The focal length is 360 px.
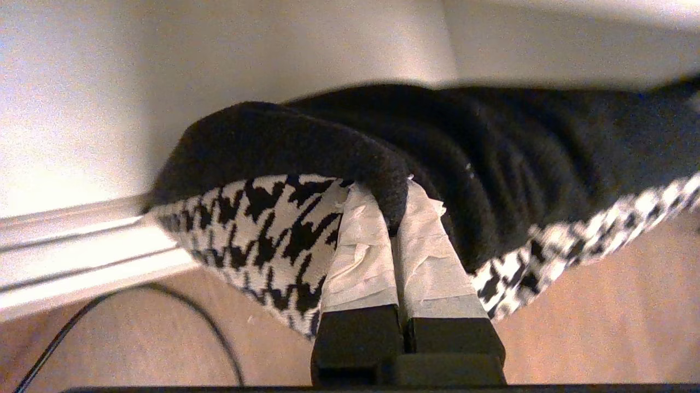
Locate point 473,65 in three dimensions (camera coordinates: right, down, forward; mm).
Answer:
(241, -267, 693)

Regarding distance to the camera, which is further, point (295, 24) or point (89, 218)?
point (295, 24)

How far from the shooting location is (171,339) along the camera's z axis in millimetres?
501

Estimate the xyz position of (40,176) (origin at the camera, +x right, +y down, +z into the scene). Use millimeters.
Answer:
(-352, -28, 396)

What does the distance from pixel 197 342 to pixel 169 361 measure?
1.68 inches

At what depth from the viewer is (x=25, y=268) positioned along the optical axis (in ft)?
1.25

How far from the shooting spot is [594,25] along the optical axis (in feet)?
1.65

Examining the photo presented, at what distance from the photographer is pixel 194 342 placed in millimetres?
517

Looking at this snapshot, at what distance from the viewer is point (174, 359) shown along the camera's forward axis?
500mm

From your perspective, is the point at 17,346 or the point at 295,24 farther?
the point at 295,24

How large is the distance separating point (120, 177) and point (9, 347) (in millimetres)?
232

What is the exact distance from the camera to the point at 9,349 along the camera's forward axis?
41.0 centimetres

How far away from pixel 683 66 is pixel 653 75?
0.03 meters

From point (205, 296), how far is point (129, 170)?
214 mm

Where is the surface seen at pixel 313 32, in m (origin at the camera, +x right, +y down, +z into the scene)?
(-0.067, -0.295, 0.616)

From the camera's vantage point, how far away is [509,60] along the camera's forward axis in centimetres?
62.7

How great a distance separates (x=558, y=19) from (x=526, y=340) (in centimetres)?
77.0

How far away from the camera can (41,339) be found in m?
0.43

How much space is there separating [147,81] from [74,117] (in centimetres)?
9.7

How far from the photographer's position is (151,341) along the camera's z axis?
1.601ft
